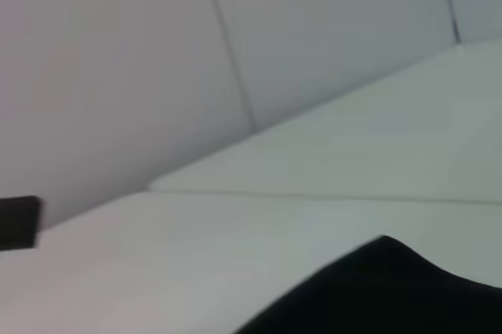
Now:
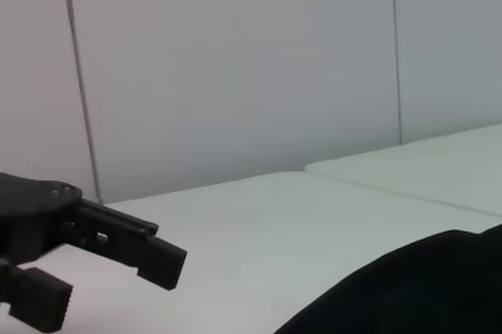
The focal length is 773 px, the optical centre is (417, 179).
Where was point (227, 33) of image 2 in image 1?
[18, 58]
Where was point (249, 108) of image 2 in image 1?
[67, 134]
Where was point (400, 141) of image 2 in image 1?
[252, 129]
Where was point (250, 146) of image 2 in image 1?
[80, 175]
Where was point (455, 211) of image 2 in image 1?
[309, 204]
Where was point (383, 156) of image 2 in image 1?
[234, 153]
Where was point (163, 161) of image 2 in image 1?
out of view
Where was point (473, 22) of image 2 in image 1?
out of view
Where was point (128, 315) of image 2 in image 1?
out of view
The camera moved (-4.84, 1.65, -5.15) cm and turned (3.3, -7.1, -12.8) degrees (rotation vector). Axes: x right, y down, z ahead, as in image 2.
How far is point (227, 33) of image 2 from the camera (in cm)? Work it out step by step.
In image 1: (18, 58)
Lens distortion: too large to triangulate
Depth by eye ≈ 85.5 cm
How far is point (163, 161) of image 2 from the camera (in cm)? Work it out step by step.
In image 1: out of view, so can't triangulate
Depth by eye ≈ 84.0 cm
